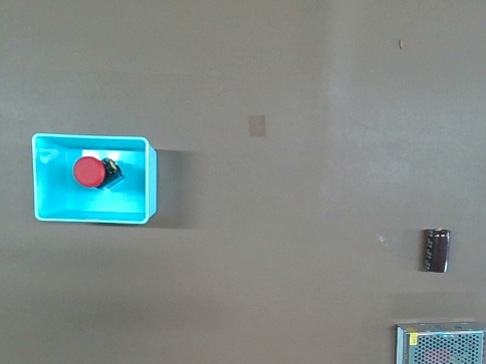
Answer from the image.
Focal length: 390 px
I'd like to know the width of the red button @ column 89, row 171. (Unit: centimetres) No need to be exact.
About 4 cm
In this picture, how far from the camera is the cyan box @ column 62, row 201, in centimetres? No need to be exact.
About 55 cm
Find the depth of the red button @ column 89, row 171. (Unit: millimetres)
About 476 mm
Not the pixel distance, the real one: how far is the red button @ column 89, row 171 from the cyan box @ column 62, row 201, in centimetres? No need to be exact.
About 10 cm
